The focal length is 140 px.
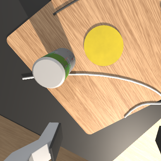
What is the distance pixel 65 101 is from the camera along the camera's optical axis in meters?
0.446

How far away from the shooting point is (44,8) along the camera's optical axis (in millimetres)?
357

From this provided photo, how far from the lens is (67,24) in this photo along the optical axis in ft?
1.184

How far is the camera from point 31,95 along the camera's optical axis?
45.9 centimetres

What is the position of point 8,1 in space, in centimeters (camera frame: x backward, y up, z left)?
(-36.7, 18.9, 17.0)

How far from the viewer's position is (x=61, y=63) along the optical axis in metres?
0.281

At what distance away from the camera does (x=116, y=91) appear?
40.8cm

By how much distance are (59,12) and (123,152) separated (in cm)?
139.7

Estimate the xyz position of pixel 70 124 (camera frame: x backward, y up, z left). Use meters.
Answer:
(-0.483, -0.154, 0.035)

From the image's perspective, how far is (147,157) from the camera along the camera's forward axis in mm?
1294

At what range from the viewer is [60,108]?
18.21 inches

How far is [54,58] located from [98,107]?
233mm

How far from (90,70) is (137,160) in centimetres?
138.6

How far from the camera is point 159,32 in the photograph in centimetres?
33.0

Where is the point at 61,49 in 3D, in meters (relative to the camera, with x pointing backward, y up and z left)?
(-0.354, 0.075, 0.044)
